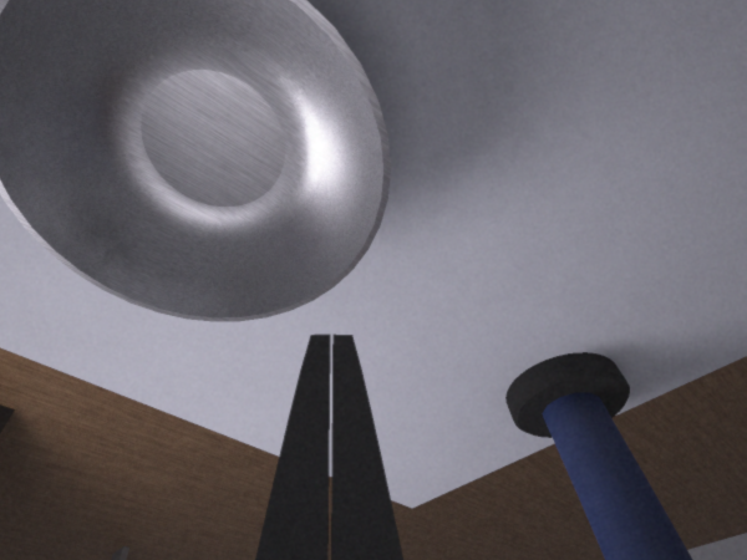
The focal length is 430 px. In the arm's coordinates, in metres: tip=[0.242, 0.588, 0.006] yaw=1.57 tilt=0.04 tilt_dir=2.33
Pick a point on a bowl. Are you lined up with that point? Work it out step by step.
Bowl: at (182, 142)
Going straight down, the gripper lands at: (328, 216)
Gap right in the image ≈ -0.068 m
Gap up in the image ≈ 0.030 m
Image right, in the arm's axes = (cos(yaw), sin(yaw)) = (cos(1.57), sin(1.57)) = (0.001, 1.000)
Image up, in the arm's axes = (-sin(yaw), cos(yaw)) = (-1.000, 0.001)
Move = gap right × image right + gap up × image up = -0.068 × (0.001, 1.000) + 0.030 × (-1.000, 0.001) = (-0.030, -0.068) m
Target = tip + move = (0.242, 0.588) + (-0.030, -0.068) = (0.212, 0.520) m
Length of the move = √((-0.030)² + (-0.068)²) = 0.074 m
Lined up (within 0.02 m)? 0.074 ≥ 0.02, so no
